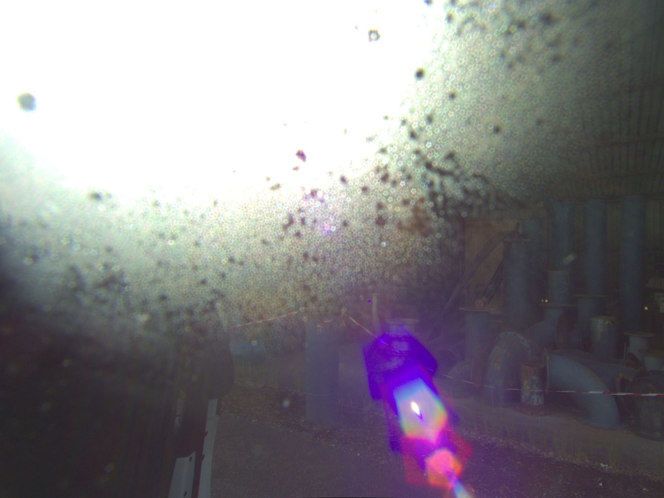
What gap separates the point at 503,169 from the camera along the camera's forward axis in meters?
13.1

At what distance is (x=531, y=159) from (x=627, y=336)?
21.9 feet

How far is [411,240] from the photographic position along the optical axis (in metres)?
19.7

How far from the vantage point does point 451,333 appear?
9.20 metres

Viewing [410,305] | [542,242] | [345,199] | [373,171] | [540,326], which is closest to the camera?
[540,326]

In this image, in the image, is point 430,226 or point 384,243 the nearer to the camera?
point 430,226

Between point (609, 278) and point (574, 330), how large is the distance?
0.94 meters

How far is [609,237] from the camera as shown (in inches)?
242

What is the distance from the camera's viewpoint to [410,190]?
16239 mm

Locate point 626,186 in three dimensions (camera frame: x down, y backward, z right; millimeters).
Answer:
(-2068, -13577, 10069)

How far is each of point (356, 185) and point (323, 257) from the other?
3.68m

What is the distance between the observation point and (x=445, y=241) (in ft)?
61.2

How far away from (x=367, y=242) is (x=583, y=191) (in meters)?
10.1

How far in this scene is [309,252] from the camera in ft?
54.2

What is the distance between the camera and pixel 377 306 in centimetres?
850

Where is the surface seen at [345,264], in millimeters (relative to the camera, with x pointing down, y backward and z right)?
(637, -18003, 638)

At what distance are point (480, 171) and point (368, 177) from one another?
3.82 meters

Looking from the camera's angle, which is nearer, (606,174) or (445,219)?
(606,174)

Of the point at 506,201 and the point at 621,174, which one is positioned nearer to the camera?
the point at 621,174

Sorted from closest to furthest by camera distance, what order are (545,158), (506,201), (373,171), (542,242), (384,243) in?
(542,242) < (545,158) < (373,171) < (506,201) < (384,243)

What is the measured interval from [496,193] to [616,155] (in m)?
4.71

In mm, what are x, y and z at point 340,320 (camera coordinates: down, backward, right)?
(1352, -8035, 189)

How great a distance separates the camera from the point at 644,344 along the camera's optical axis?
200 inches
